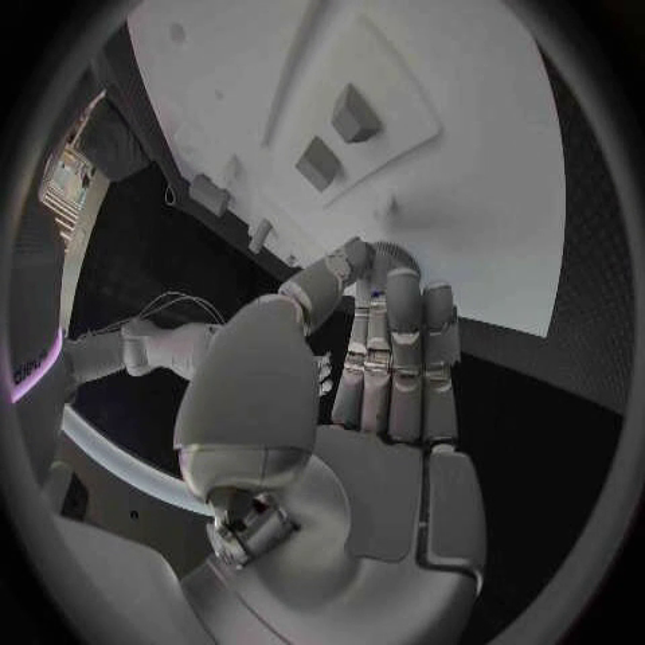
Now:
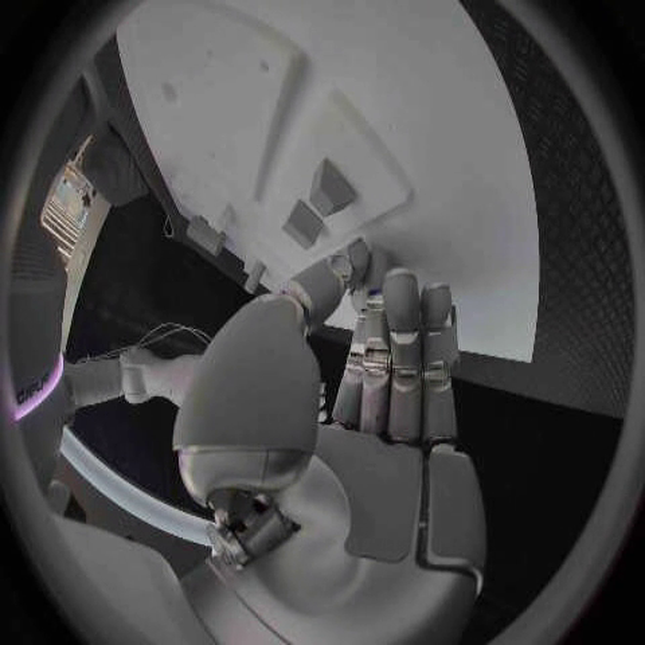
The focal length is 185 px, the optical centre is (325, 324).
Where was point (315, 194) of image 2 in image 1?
[338, 115]
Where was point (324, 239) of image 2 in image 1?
[340, 182]
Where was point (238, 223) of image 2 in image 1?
[244, 177]
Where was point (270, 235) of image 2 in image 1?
[278, 187]
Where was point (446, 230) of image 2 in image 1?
[475, 177]
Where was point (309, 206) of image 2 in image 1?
[326, 142]
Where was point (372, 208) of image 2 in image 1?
[398, 144]
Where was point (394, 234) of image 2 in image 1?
[417, 179]
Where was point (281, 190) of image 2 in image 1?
[294, 128]
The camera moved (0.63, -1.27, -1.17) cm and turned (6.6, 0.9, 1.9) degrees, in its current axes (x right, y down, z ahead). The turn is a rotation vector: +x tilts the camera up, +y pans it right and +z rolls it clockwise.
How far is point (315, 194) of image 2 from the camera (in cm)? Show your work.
In image 1: (338, 115)
Lens distortion: too large to triangulate
Estimated depth: about 7.4 cm
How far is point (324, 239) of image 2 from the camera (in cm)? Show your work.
In image 1: (340, 182)
Lens distortion: too large to triangulate
Estimated depth: about 13.4 cm
